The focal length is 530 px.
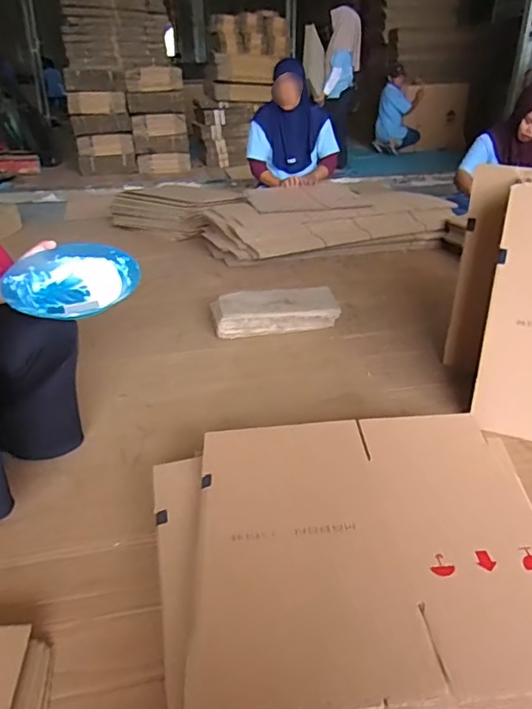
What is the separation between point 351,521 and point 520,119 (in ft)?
6.52

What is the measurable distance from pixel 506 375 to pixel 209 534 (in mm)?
669

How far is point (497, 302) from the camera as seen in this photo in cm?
102.8

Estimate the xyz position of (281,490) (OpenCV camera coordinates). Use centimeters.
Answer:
(2.6, 23.0, 90.3)

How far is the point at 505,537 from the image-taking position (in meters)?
0.80

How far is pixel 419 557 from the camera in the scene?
77.2 centimetres

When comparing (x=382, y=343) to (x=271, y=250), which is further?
(x=271, y=250)

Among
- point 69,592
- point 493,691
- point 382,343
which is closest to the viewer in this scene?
point 493,691

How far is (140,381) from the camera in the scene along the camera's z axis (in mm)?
1382

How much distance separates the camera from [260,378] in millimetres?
1343

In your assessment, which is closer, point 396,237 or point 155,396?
point 155,396

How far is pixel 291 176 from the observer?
2.51 metres

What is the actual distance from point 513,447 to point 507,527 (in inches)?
13.05

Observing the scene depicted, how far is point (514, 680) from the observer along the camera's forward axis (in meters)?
0.63

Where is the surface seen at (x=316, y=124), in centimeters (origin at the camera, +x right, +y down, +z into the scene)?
(24.0, -109.7, 251.9)

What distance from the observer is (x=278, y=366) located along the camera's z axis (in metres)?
1.39

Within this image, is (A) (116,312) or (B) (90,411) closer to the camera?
(B) (90,411)

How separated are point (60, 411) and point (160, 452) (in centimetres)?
21.9

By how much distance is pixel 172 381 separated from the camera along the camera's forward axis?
53.41 inches

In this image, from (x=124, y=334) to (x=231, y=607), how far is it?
3.510 ft

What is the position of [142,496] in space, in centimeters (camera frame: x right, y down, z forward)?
(-23.4, 26.9, 101.4)

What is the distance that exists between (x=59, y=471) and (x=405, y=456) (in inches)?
26.34

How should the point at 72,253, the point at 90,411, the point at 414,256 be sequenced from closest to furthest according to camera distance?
the point at 72,253, the point at 90,411, the point at 414,256
